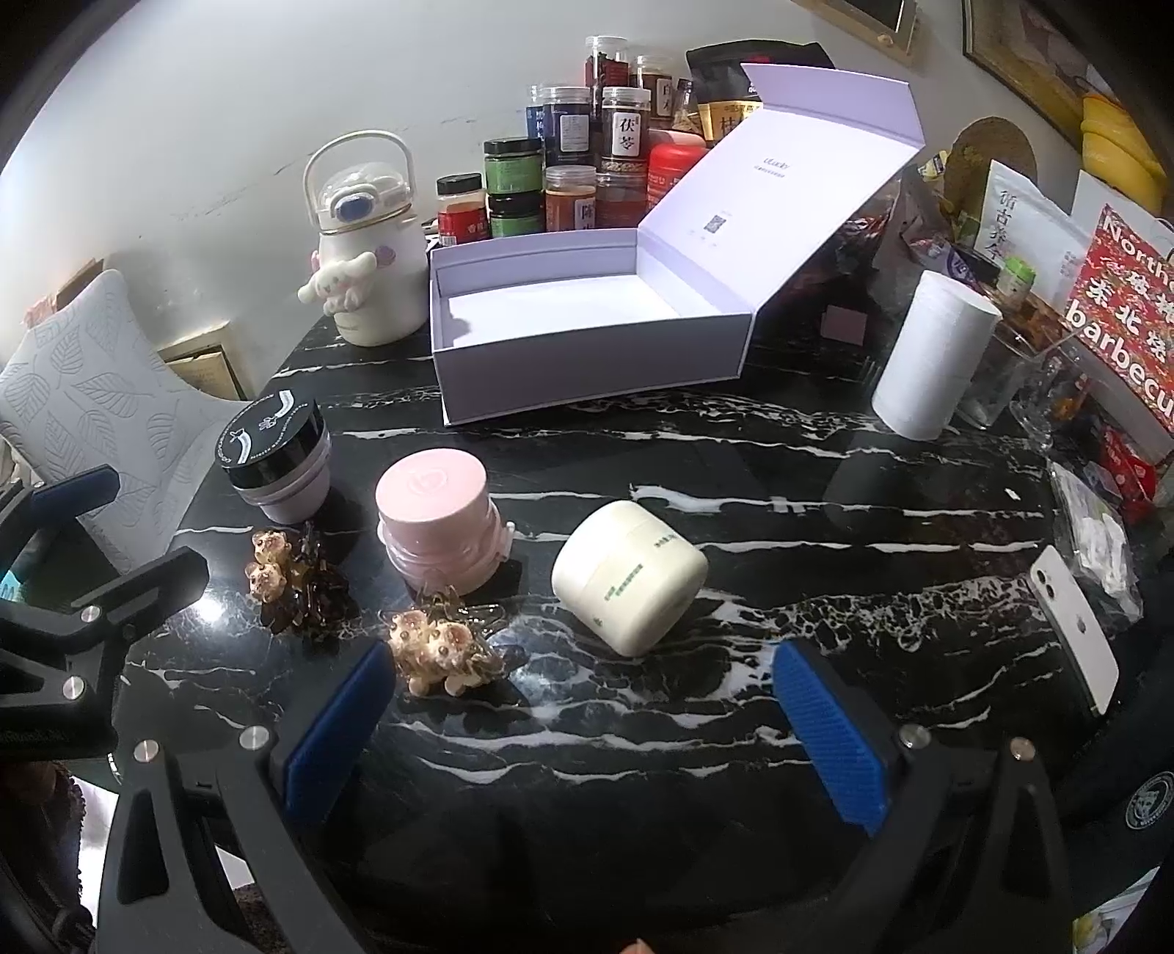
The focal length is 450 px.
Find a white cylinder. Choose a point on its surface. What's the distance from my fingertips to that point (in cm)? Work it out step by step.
Where the fingertips would meet: pixel (586, 632), depth ~ 12.9 cm
White cylinder: pixel (625, 574), depth ~ 16.6 cm
Forward = object depth - fingertip depth = 16.6 - 12.9 = 3.7 cm
Right of the fingertips ~ 1.5 cm
Down from the fingertips ~ -1.2 cm
Total distance = sqrt(forward**2 + right**2 + down**2) = sqrt(3.7**2 + 1.5**2 + (-1.2)**2) = 4.2 cm
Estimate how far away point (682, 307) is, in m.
0.381
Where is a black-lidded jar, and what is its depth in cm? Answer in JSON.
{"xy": [275, 448], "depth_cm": 18.5}
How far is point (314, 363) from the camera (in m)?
0.358
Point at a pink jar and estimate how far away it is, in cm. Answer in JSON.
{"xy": [442, 531], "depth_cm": 17.7}
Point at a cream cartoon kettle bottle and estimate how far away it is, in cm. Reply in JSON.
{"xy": [368, 279], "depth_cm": 29.6}
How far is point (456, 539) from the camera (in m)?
0.184
